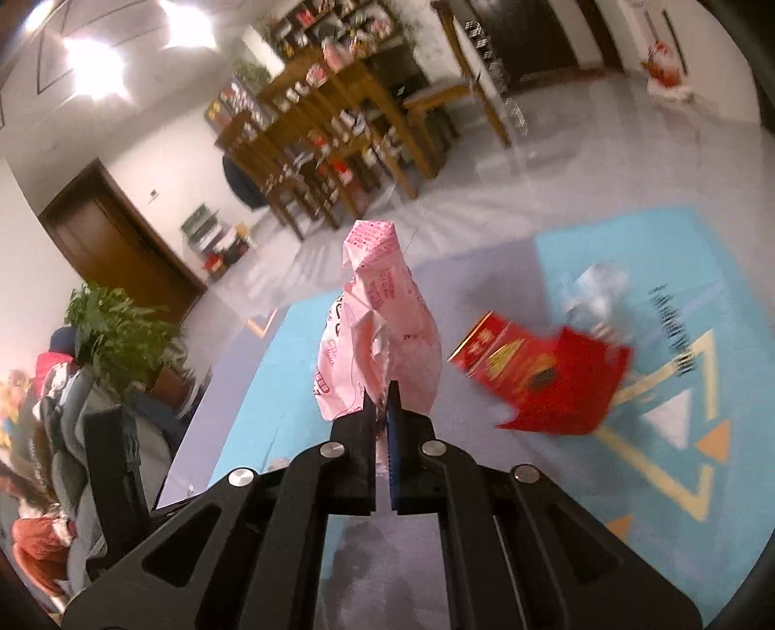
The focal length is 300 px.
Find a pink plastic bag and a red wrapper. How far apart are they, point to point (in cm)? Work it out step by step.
Pink plastic bag: pixel (380, 335), depth: about 13.5 cm
Red wrapper: pixel (561, 381), depth: about 15.9 cm
Offset in the image plane: about 11.5 cm
Depth offset = 15.9 - 13.5 = 2.4 cm
Straight-line distance = sqrt(offset in the image plane^2 + depth offset^2) = sqrt(11.5^2 + 2.4^2) = 11.7 cm
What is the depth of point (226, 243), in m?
2.77
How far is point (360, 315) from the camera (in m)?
0.13
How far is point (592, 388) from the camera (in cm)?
15.0
